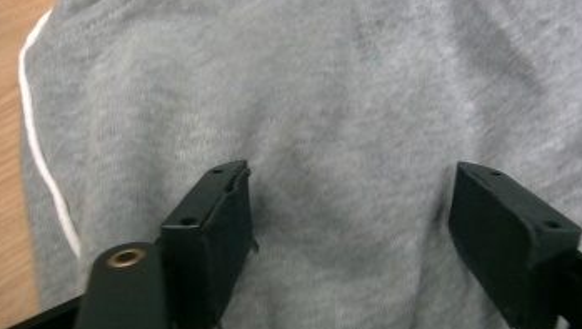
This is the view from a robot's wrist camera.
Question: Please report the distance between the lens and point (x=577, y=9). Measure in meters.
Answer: 0.127

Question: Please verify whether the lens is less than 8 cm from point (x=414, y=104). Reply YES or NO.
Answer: NO.

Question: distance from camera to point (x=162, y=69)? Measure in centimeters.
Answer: 12.0

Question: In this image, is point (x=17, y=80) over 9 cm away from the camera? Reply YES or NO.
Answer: YES.

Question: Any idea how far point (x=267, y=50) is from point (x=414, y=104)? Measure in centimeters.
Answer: 5.2

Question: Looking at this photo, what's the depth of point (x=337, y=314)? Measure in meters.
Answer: 0.084

